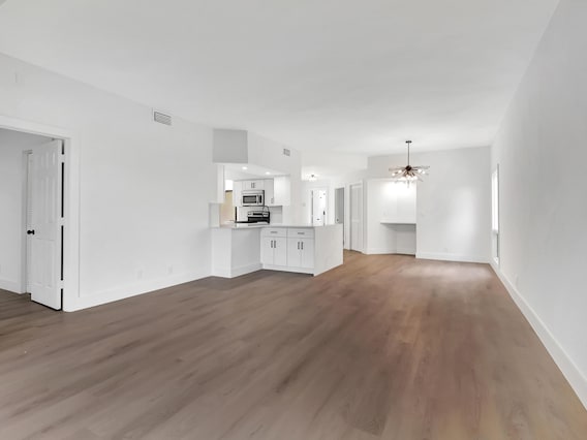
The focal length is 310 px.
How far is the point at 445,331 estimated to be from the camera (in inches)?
123

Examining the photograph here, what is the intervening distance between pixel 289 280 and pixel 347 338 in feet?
8.81

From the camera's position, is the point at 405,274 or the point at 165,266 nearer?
the point at 165,266

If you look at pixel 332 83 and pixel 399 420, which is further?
pixel 332 83

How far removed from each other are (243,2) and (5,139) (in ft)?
16.4

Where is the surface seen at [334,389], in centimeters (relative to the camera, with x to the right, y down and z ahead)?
(29, 117, 210)

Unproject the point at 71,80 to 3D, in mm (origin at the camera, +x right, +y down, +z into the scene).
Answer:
(-2700, -1711, 3856)

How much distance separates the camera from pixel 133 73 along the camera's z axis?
3.66 metres

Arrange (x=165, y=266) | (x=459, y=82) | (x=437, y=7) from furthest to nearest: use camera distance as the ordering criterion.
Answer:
1. (x=165, y=266)
2. (x=459, y=82)
3. (x=437, y=7)

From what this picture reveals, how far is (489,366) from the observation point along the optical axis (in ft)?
7.80

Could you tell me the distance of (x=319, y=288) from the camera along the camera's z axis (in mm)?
5013

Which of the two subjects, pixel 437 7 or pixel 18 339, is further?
pixel 18 339

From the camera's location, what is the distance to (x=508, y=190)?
451 centimetres

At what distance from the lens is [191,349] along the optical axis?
2.79 metres

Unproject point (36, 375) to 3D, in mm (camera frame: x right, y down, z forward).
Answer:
(-1926, 1170, 2384)

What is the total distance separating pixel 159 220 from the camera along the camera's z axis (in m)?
4.95

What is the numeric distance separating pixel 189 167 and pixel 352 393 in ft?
15.0

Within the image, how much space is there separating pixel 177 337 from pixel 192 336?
0.48ft

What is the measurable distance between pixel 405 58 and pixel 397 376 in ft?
10.0

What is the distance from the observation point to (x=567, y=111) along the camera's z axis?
2.15 m

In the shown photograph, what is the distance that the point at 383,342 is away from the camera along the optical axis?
2878 millimetres

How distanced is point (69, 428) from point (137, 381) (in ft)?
1.66

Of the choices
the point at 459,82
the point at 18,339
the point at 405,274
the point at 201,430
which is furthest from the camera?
the point at 405,274
